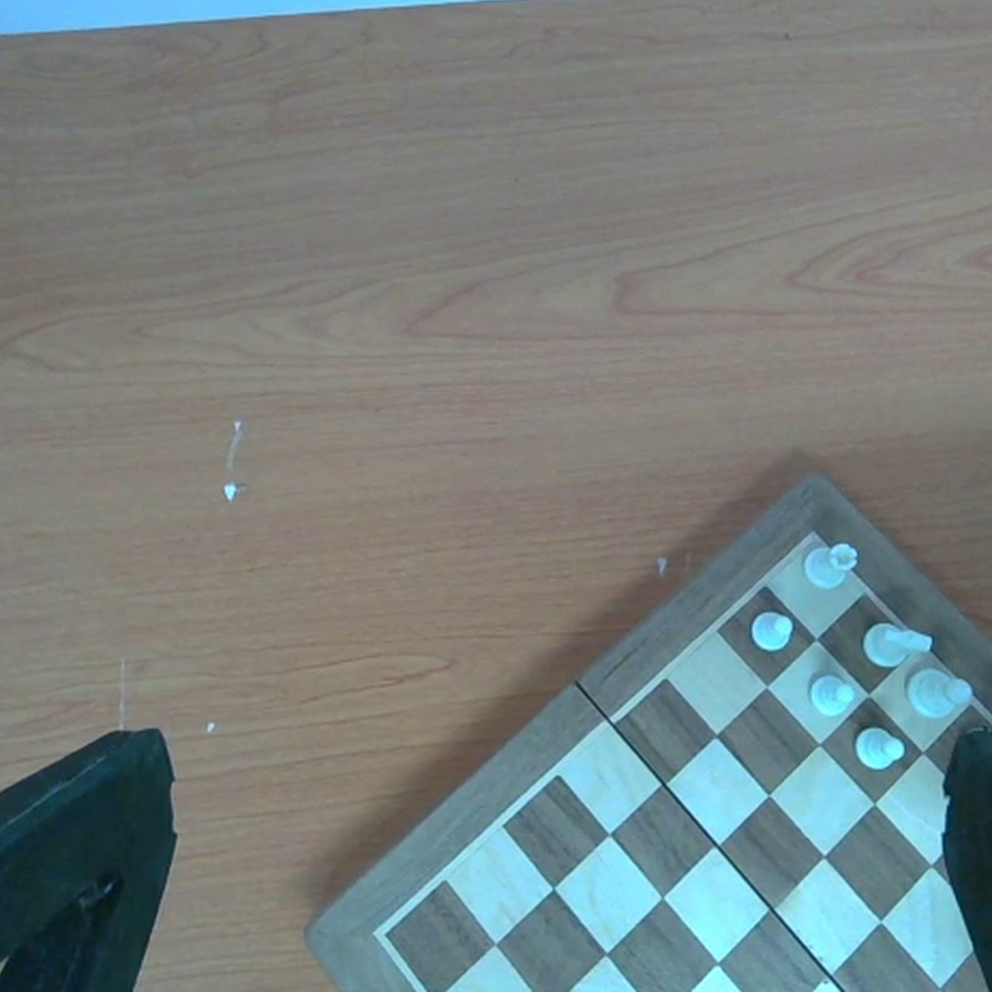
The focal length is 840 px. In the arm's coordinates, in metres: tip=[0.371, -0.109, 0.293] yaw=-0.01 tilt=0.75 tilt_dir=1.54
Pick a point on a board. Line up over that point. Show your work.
Board: pixel (682, 832)
Going straight down, the gripper lands at: (550, 766)
Gap right in the picture ~ 0.052 m
Gap up in the picture ~ -0.024 m
Picture right, in the arm's axes = (cos(yaw), sin(yaw)) = (cos(-0.01), sin(-0.01)) = (1.000, -0.010)
Picture up, in the arm's axes = (-sin(yaw), cos(yaw)) = (0.010, 1.000)
Move = gap right * picture right + gap up * picture up = 0.052 * (1.000, -0.010) + (-0.024) * (0.010, 1.000) = (0.052, -0.025) m
Goal = tip + move = (0.371, -0.109) + (0.052, -0.025) = (0.423, -0.134) m
Length of the move = sqrt(0.052**2 + (-0.025)**2) = 0.058 m
Lined up to begin with (within 0.02 m)? 0.058 >= 0.02, so no
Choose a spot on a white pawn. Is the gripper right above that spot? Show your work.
White pawn: pixel (825, 564)
Going straight down, the gripper lands at: (550, 766)
Gap right in the picture ~ 0.118 m
Gap up in the picture ~ 0.082 m
Picture right, in the arm's axes = (cos(yaw), sin(yaw)) = (cos(-0.01), sin(-0.01)) = (1.000, -0.010)
Picture up, in the arm's axes = (-sin(yaw), cos(yaw)) = (0.010, 1.000)
Move = gap right * picture right + gap up * picture up = 0.118 * (1.000, -0.010) + 0.082 * (0.010, 1.000) = (0.119, 0.081) m
Goal = tip + move = (0.371, -0.109) + (0.119, 0.081) = (0.490, -0.028) m
Length of the move = sqrt(0.119**2 + 0.081**2) = 0.144 m
Lined up (within 0.02 m)? 0.144 >= 0.02, so no
